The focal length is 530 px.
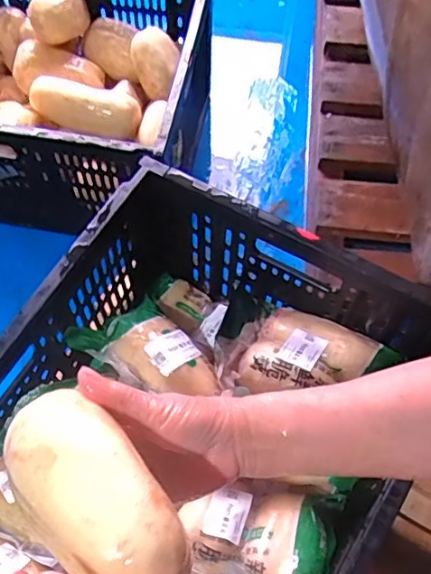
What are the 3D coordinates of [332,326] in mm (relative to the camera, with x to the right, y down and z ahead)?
(137, 52, 636)

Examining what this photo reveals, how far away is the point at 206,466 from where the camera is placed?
1.146 ft

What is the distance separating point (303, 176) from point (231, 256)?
0.538 metres

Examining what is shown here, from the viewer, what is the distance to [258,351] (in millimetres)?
591

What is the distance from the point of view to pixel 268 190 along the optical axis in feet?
3.846

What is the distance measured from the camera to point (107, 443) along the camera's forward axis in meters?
0.288

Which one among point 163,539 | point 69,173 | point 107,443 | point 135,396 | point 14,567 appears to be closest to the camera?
point 163,539

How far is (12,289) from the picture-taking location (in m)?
1.023

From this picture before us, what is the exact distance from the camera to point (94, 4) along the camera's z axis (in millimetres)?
1182

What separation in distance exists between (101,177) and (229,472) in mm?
698

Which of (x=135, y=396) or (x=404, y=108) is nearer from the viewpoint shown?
(x=135, y=396)

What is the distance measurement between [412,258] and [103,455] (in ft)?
2.296

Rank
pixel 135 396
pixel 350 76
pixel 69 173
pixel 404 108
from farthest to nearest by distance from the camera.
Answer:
pixel 350 76 > pixel 69 173 > pixel 404 108 > pixel 135 396

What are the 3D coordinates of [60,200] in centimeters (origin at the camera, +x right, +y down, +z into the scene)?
(-28.0, -14.2, 101.6)

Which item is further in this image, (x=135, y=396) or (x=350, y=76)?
(x=350, y=76)

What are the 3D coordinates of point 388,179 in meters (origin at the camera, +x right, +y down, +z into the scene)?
(0.299, -0.171, 1.013)

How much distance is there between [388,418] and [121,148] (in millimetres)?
664

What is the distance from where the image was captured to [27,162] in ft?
3.123

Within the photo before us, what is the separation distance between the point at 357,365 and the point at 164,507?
0.367m

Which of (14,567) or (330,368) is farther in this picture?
(330,368)

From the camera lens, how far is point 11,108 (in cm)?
101.0

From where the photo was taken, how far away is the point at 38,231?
1.082 m

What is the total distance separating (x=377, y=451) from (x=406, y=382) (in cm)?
4.9
